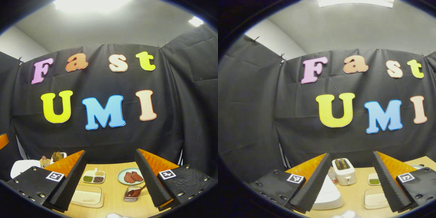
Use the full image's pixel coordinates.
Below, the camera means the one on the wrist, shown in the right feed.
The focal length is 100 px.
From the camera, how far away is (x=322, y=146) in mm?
879

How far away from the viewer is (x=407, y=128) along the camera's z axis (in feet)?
2.10

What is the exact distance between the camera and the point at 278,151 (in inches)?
35.25

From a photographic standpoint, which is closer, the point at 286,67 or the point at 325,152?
the point at 325,152

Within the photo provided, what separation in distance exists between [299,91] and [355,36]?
1.99 metres

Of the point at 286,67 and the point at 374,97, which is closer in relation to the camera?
the point at 374,97

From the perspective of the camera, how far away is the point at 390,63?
0.75 metres

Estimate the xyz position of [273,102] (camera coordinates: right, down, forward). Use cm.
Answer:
(-62.7, -8.2, 98.9)

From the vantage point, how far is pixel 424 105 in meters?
0.58

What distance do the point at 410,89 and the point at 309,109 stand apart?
102.9 cm

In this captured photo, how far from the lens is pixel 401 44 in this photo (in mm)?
1259

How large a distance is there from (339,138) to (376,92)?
0.60m

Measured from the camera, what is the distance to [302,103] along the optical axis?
961 mm

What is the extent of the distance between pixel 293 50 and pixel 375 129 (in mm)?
2621

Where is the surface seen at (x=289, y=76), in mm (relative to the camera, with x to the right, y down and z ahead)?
(-479, -439, 1055)

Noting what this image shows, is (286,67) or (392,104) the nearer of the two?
(392,104)

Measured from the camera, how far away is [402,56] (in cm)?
69.2

